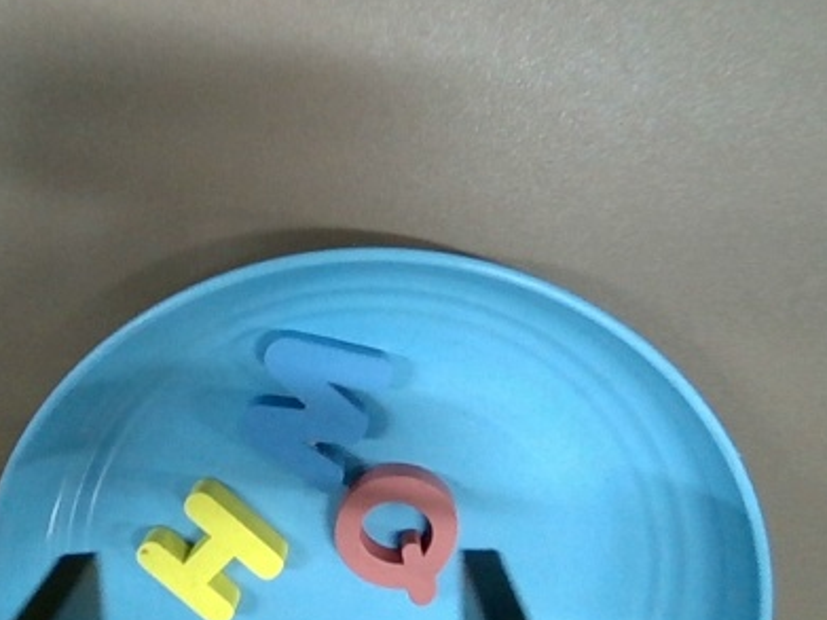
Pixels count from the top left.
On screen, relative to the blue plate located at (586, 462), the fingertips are lower.
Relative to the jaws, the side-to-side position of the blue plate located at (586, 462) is 7.6 centimetres to the right.
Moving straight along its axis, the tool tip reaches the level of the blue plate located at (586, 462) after 4.7 centimetres.
